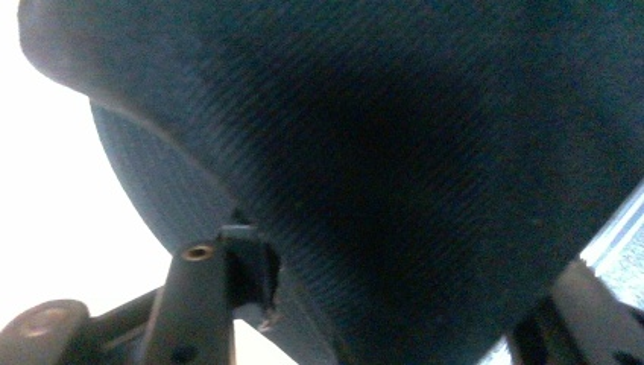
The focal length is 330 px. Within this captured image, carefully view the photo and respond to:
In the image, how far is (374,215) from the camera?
0.255ft

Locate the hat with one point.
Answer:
(424, 152)

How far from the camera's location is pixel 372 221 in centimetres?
7.8
